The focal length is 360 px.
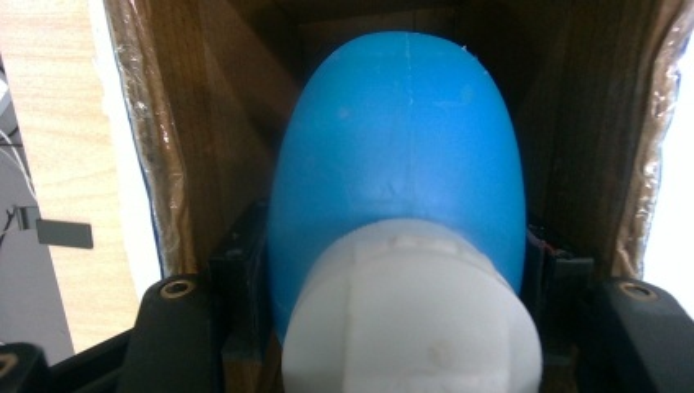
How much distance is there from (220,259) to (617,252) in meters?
0.083

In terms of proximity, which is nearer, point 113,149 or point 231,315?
point 231,315

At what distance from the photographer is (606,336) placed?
0.208ft

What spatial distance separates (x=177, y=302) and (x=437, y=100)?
65 mm

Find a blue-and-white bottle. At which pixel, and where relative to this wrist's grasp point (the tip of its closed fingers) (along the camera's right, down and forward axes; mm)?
[400, 205], offset (1, -6, -42)

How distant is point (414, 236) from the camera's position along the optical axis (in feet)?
0.211

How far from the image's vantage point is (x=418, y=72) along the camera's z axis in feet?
0.252

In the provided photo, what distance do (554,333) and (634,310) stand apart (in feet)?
0.062

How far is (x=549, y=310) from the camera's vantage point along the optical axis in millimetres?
77

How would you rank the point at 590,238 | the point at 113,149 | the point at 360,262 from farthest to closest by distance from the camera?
the point at 113,149 → the point at 590,238 → the point at 360,262

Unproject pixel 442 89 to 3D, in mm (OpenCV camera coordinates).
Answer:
(20, -23, 76)

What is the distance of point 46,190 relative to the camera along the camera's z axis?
27.9 cm

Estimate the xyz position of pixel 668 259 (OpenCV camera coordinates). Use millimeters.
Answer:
(224, 43, 246)

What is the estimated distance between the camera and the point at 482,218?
0.075 metres

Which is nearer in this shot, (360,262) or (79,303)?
(360,262)

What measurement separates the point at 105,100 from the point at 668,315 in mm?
308

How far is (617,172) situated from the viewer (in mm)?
73

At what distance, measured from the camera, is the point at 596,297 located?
69 millimetres
